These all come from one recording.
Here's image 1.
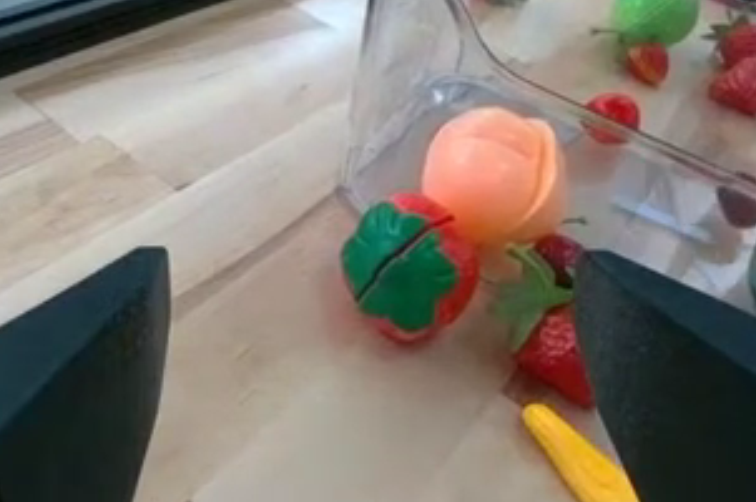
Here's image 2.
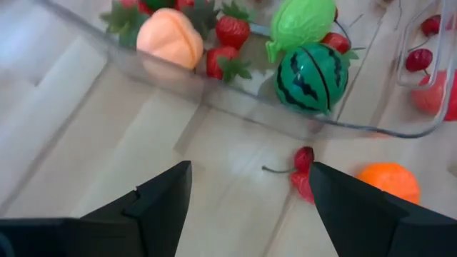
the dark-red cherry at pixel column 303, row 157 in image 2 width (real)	0.019 m
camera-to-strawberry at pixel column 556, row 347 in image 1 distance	0.274 m
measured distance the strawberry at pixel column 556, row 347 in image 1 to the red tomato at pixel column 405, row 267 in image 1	0.061 m
